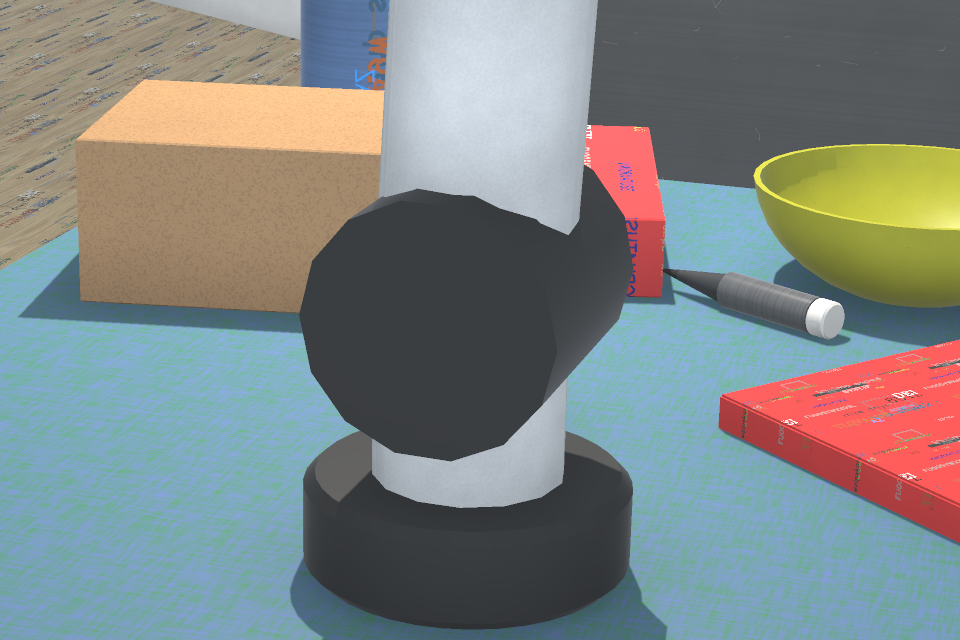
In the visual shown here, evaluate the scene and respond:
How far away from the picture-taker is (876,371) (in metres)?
0.969

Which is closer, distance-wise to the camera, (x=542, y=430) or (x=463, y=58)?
(x=463, y=58)

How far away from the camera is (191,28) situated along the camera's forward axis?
510.5cm

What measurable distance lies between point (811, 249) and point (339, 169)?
0.738ft

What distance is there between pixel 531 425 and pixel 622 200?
1.224 feet

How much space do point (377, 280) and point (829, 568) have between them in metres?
0.200

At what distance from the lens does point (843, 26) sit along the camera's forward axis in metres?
1.463

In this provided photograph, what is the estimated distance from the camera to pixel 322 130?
1080 mm

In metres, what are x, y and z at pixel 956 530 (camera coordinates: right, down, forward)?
(0.173, 0.076, 0.836)

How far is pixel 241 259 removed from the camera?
1.063 meters

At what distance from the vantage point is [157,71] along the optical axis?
4.677m

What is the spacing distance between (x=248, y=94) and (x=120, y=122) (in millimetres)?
85

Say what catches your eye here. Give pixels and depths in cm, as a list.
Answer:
- marker [767,301]: 106.5 cm

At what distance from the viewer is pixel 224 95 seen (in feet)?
3.753

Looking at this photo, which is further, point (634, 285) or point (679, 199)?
point (679, 199)

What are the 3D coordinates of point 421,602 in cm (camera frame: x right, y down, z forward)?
(-1.9, 9.2, 75.4)

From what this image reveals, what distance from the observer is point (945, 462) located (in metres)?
0.872

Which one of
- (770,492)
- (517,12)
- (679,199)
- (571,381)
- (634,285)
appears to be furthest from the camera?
(679,199)
